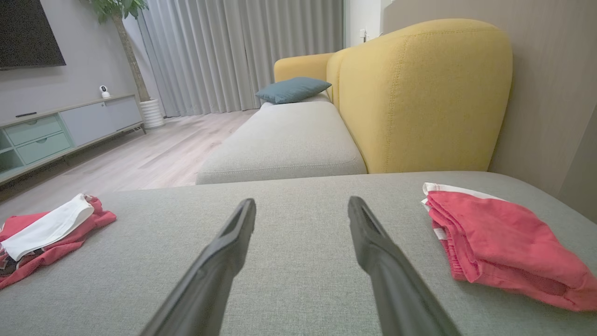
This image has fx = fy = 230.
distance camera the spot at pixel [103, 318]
Approximately 10.3 inches.
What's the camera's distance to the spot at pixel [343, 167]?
Approximately 27.8 inches.
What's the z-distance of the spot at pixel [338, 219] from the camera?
Approximately 14.6 inches.
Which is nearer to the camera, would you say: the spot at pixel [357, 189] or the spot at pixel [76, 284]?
The spot at pixel [76, 284].
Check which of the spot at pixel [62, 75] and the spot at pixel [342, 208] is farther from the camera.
The spot at pixel [62, 75].
